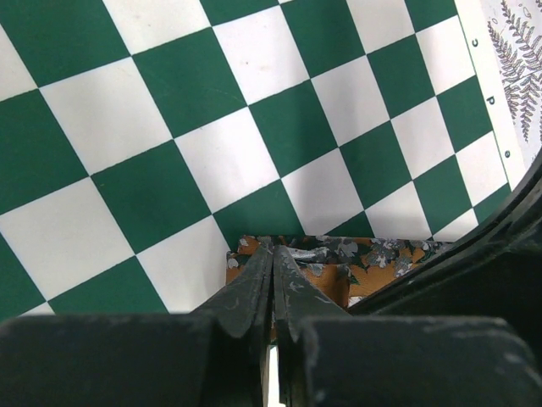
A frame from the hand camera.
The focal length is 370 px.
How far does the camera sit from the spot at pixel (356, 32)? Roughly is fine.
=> 190 millimetres
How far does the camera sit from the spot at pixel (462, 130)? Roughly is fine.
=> 221 millimetres
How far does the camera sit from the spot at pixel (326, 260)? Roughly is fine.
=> 179 millimetres
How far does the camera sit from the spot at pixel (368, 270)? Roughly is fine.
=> 184 millimetres
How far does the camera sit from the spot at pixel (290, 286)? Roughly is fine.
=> 98 millimetres
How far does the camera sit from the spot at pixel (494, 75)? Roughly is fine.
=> 229 millimetres
